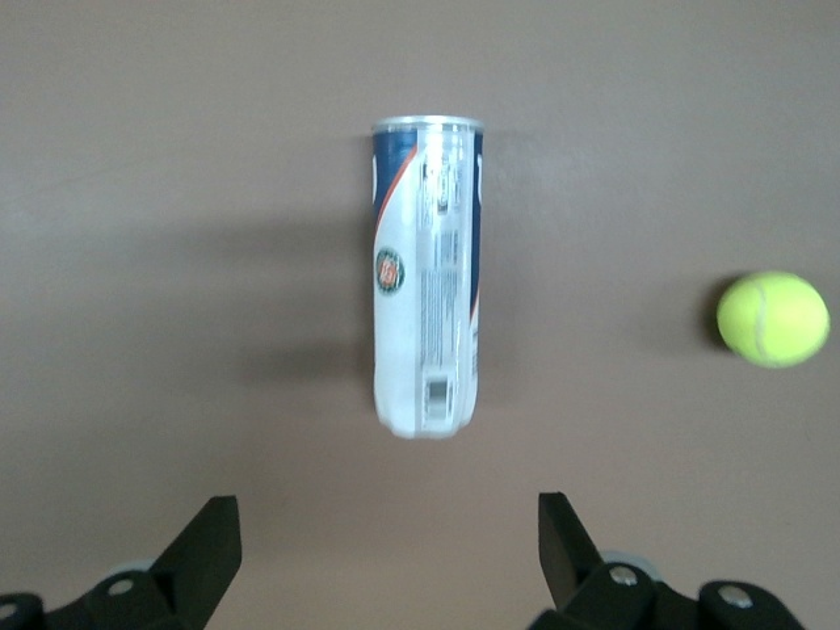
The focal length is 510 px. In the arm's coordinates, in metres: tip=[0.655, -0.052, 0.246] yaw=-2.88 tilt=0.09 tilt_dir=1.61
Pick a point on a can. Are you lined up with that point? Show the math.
Can: pixel (427, 156)
Spot straight below the gripper: (408, 358)
Offset right in the image ≈ 0.013 m
Offset up in the image ≈ 0.124 m
Image right, in the arm's axes = (cos(yaw), sin(yaw)) = (cos(-2.88), sin(-2.88)) = (-0.966, -0.259)
Image up, in the arm's axes = (-sin(yaw), cos(yaw)) = (0.259, -0.966)
Move = offset right × image right + offset up × image up = 0.013 × (-0.966, -0.259) + 0.124 × (0.259, -0.966) = (0.020, -0.123) m
New position = tip + move = (0.655, -0.052) + (0.020, -0.123) = (0.675, -0.175) m
Distance to move = √(0.020² + (-0.123)²) = 0.125 m
Lined up (within 0.02 m)? 0.125 ≥ 0.02, so no
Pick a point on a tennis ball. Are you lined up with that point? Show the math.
Tennis ball: pixel (771, 314)
Spot straight below the gripper: (408, 358)
Offset right in the image ≈ 0.246 m
Offset up in the image ≈ 0.020 m
Image right, in the arm's axes = (cos(yaw), sin(yaw)) = (cos(-2.88), sin(-2.88)) = (-0.966, -0.259)
Image up, in the arm's axes = (-sin(yaw), cos(yaw)) = (0.259, -0.966)
Move = offset right × image right + offset up × image up = 0.246 × (-0.966, -0.259) + 0.020 × (0.259, -0.966) = (-0.232, -0.083) m
New position = tip + move = (0.655, -0.052) + (-0.232, -0.083) = (0.423, -0.135) m
Distance to move = √((-0.232)² + (-0.083)²) = 0.246 m
Lined up (within 0.02 m)? 0.246 ≥ 0.02, so no
